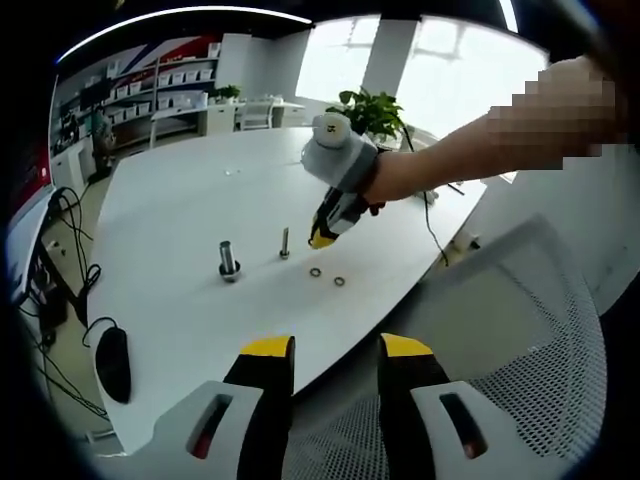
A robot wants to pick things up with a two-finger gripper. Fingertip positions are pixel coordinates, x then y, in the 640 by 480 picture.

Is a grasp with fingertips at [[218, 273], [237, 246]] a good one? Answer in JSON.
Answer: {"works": true}

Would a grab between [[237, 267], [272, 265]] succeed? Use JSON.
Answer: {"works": false, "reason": "misses"}

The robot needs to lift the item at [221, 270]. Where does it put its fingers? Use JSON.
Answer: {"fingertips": [[212, 253], [243, 266]]}

